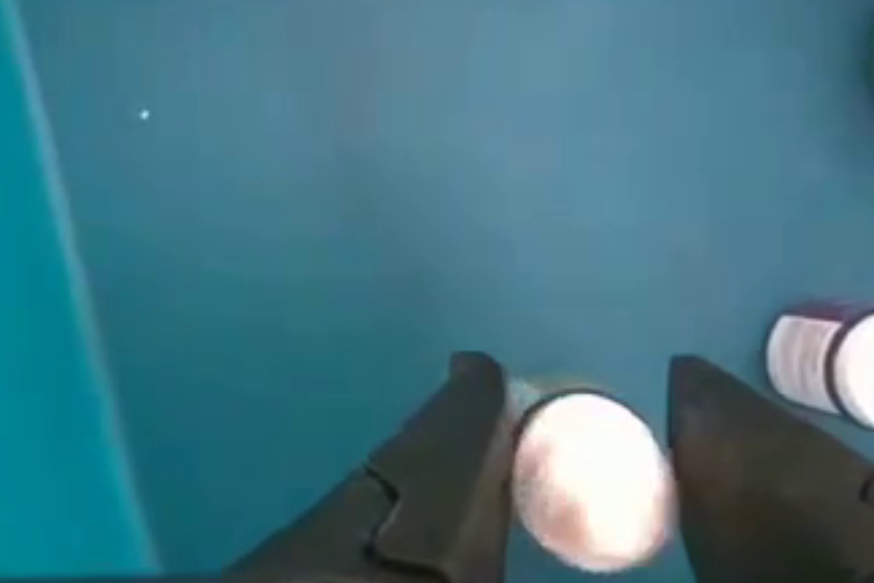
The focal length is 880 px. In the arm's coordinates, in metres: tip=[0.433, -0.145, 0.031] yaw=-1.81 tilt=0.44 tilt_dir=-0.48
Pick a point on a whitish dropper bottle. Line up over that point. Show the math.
Whitish dropper bottle: pixel (589, 487)
Spot straight below the gripper: (588, 384)
Gap right in the picture ≈ -0.004 m
Gap up in the picture ≈ -0.009 m
Picture right, in the arm's axes = (cos(yaw), sin(yaw)) = (cos(-1.81), sin(-1.81)) = (-0.237, -0.972)
Picture up, in the arm's axes = (-sin(yaw), cos(yaw)) = (0.972, -0.237)
Move = gap right * picture right + gap up * picture up = -0.004 * (-0.237, -0.972) + (-0.009) * (0.972, -0.237) = (-0.008, 0.006) m
New position = tip + move = (0.433, -0.145) + (-0.008, 0.006) = (0.425, -0.139) m
Distance to move = sqrt((-0.008)^2 + 0.006^2) = 0.010 m
Lined up already (within 0.02 m)? 0.010 < 0.02, so yes
